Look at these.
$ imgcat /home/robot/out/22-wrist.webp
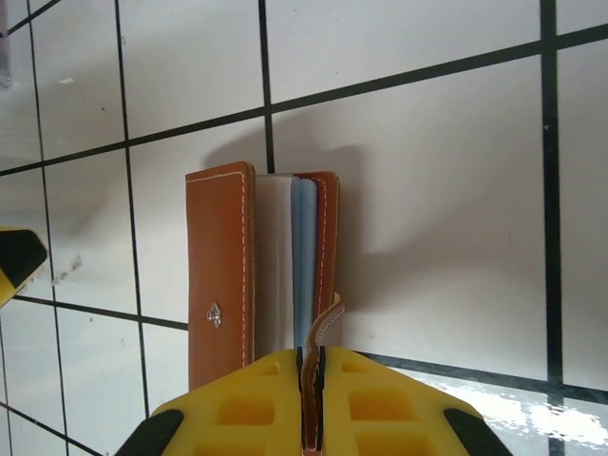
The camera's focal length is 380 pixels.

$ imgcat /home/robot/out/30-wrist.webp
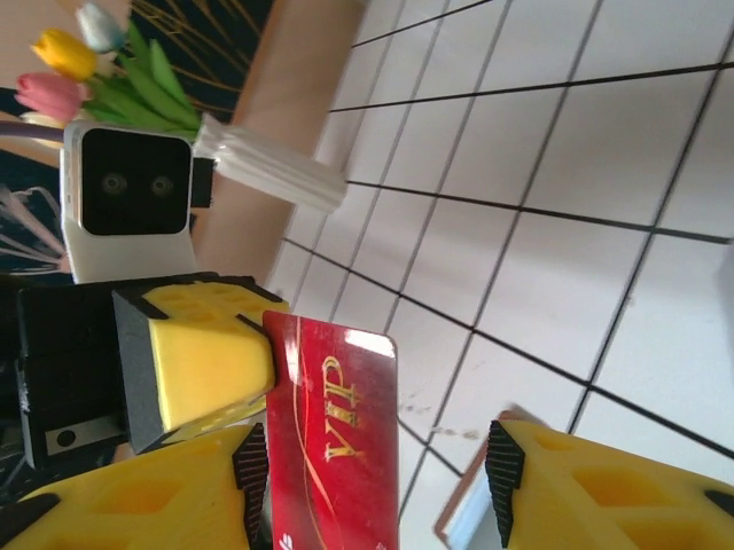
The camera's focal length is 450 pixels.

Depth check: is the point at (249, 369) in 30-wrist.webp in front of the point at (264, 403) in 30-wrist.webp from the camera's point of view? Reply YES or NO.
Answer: YES
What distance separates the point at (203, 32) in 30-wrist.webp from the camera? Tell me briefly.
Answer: Somewhere near 62.8 centimetres.
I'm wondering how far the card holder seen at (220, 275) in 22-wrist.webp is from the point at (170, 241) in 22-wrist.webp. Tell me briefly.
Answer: They're about 8.3 centimetres apart.
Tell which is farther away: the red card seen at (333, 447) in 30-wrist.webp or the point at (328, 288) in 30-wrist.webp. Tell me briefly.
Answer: Probably the point at (328, 288) in 30-wrist.webp.
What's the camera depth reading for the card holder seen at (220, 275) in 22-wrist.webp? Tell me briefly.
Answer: About 12.6 centimetres.
